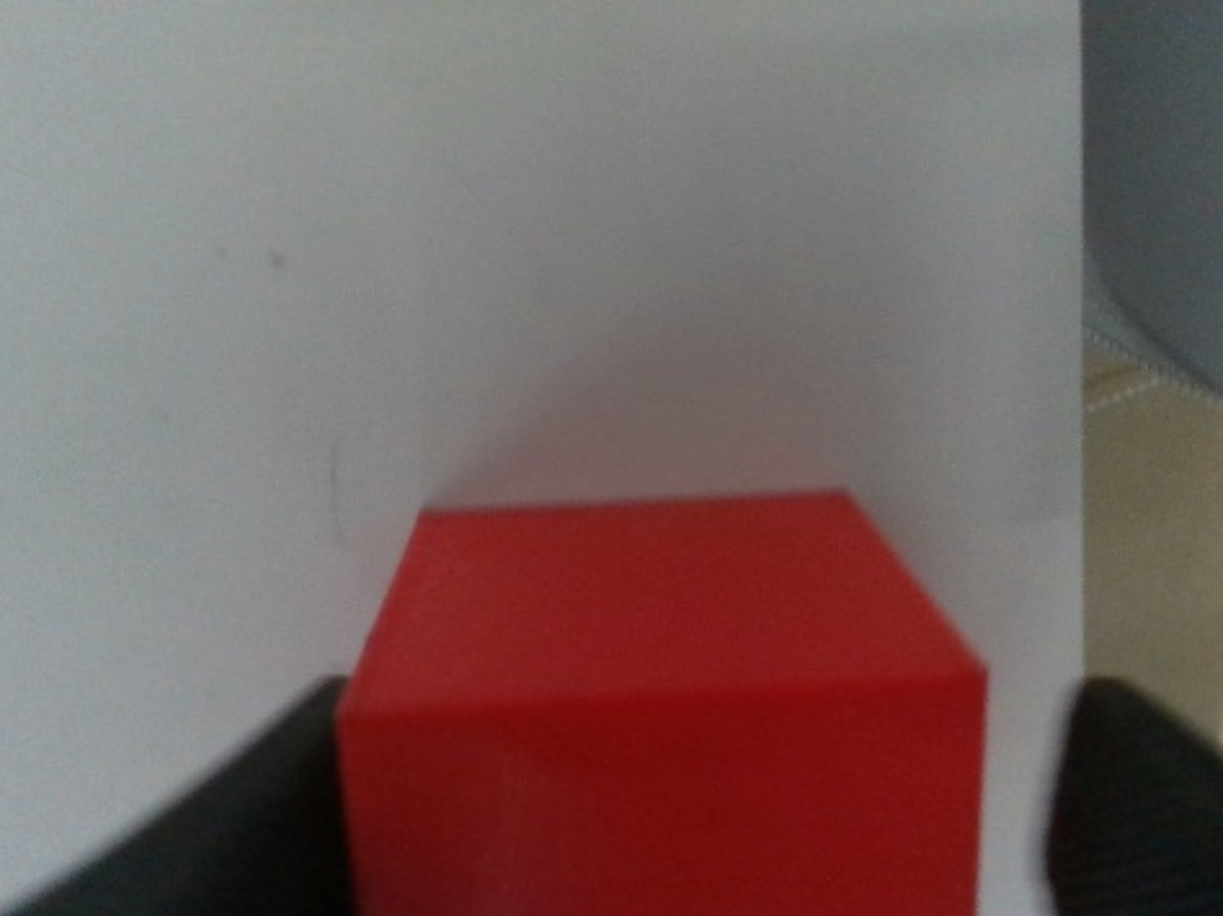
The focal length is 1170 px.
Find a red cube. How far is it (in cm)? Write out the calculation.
Pixel: (659, 710)
Edges: (339, 709), (984, 709)
Size in pixels = 984 - 339 = 645 px
True size ≈ 5.3 cm
Depth = focal length × true size / size in pixels = 1170 × 5.3 / 645 = 9.6 cm
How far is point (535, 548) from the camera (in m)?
0.133
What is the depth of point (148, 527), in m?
0.142
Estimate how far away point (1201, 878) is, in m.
0.089
